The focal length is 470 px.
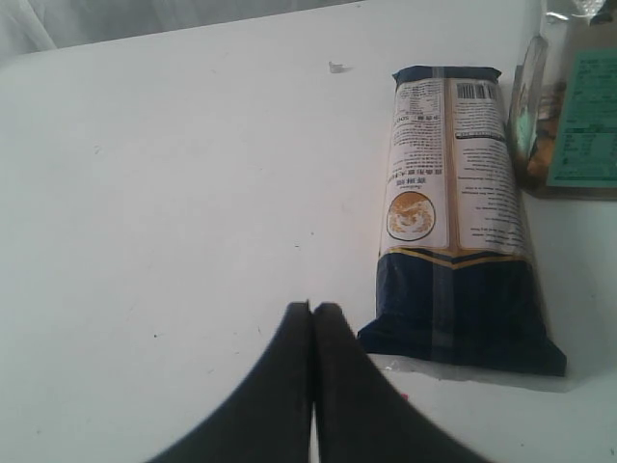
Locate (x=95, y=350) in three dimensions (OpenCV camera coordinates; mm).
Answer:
(-124, 83, 283)

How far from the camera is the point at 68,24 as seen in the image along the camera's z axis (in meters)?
0.679

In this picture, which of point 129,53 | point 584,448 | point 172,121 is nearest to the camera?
point 584,448

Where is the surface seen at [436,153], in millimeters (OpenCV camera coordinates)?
(88, -38, 323)

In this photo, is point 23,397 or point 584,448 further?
point 23,397

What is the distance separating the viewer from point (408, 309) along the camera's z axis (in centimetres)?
24.1

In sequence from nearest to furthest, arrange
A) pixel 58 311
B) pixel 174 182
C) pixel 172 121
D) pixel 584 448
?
pixel 584 448
pixel 58 311
pixel 174 182
pixel 172 121

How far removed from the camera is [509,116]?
0.364 m

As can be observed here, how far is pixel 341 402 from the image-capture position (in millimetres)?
74

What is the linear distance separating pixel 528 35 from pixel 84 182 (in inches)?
14.46

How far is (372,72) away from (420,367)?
0.341m

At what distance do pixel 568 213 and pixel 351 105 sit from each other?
0.219m

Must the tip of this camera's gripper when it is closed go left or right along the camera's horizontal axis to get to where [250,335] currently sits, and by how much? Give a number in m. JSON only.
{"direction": "left", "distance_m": 0.034}

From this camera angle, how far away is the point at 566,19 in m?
0.248

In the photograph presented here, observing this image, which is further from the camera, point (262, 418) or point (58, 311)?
point (58, 311)

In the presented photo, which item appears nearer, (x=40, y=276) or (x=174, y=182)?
(x=40, y=276)

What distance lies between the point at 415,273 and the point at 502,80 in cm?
27.4

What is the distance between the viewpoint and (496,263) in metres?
0.251

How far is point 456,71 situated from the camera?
40.2cm

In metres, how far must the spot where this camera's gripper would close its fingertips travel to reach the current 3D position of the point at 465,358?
0.141

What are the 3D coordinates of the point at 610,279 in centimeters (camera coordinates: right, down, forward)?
(17.0, 3.9, 26.8)

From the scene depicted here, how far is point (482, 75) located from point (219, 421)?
0.392 metres

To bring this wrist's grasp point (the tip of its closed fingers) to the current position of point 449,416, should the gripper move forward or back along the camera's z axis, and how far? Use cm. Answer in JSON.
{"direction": "forward", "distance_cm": 10.4}

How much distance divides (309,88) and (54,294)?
0.307m

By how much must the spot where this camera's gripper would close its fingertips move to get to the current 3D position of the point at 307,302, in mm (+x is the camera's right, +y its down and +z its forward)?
(-1, 24, 166)

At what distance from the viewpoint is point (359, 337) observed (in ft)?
0.811

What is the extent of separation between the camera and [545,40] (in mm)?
259
